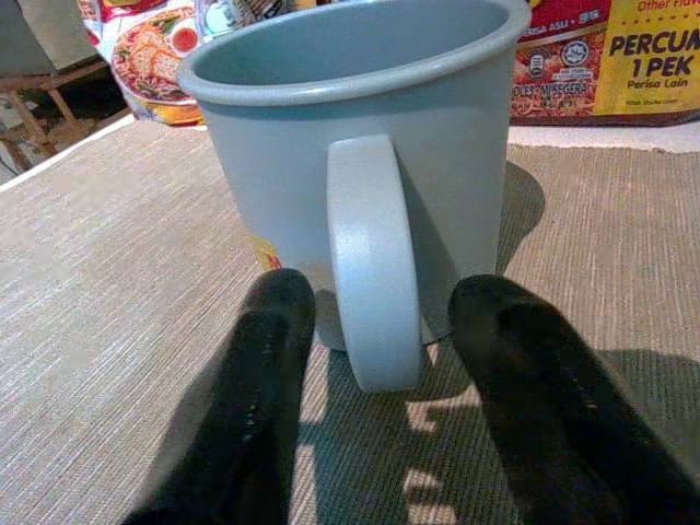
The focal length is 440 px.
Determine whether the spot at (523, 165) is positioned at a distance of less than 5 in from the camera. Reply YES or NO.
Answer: NO
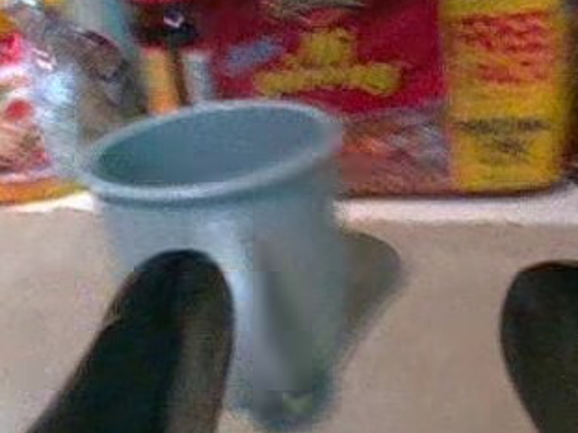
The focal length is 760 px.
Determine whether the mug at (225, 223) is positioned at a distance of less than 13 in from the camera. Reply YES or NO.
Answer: YES
